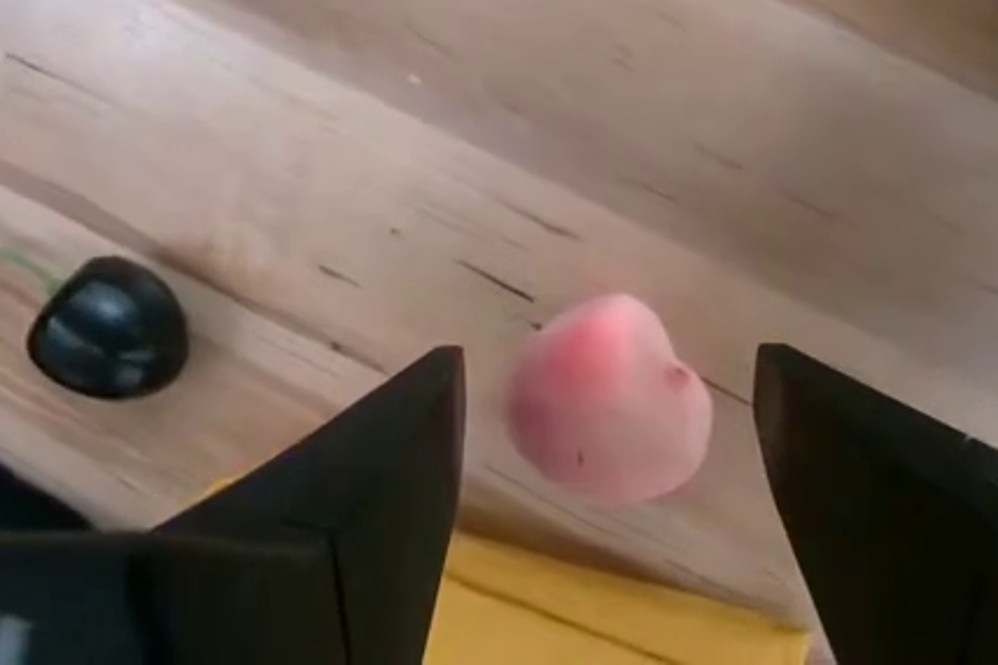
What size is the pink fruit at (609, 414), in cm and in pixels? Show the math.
Physical size ≈ 3.4 cm
Edge pixels: (546, 325), (665, 493)
Size in the image = √((665 − 546)² + (493 − 325)²) = 206 px
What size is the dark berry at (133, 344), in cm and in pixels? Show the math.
Physical size ≈ 2.4 cm
Edge pixels: (52, 296), (180, 373)
Size in the image = √((180 − 52)² + (373 − 296)²) = 149 px
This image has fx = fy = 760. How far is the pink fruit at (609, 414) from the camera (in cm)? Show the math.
Distance from the camera = focal length × physical size / size in the image = 760 × 3.4 / 206 = 12.5 cm
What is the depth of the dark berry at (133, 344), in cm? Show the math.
Distance from the camera = focal length × physical size / size in the image = 760 × 2.4 / 149 = 12.2 cm
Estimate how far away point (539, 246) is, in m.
0.136
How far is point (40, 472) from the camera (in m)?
0.153
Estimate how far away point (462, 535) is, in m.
0.140
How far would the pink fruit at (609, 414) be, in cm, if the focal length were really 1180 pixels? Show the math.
Distance from the camera = focal length × physical size / size in the image = 1180 × 3.4 / 206 = 19.5 cm
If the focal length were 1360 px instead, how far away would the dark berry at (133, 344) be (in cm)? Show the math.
Distance from the camera = focal length × physical size / size in the image = 1360 × 2.4 / 149 = 21.9 cm
